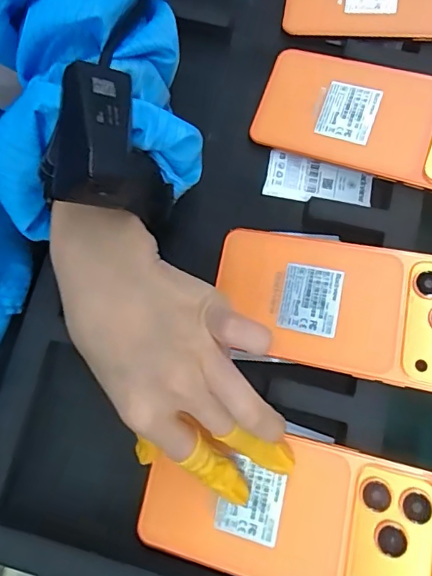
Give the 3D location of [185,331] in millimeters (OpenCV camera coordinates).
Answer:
(-15, 19, 251)

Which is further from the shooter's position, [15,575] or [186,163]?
[15,575]

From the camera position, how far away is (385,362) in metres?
0.286

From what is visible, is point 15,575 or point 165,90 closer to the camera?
point 165,90

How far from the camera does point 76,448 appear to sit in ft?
1.059

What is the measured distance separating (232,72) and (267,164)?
0.073 meters

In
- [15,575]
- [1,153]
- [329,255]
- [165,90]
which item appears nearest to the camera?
[1,153]

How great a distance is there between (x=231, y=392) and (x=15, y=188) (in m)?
0.148

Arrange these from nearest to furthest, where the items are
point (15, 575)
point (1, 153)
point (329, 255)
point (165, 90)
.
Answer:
point (1, 153) < point (165, 90) < point (329, 255) < point (15, 575)

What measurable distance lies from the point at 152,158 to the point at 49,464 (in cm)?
19.1

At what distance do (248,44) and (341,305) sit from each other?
0.197m

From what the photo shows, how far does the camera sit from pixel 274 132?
31.9 centimetres

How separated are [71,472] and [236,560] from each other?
10.7cm

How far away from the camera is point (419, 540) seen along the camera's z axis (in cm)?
27.2

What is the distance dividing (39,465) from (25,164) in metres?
0.179

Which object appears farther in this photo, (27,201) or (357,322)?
(357,322)

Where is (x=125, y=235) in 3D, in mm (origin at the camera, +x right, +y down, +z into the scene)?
(-46, -29, 256)

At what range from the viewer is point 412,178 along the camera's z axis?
11.58 inches

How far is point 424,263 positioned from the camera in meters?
0.285

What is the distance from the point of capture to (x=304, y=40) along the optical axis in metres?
0.326

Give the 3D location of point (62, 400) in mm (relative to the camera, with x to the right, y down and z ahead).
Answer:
(-96, 67, 329)

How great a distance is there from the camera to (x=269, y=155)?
33.1 cm

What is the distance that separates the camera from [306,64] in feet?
1.063
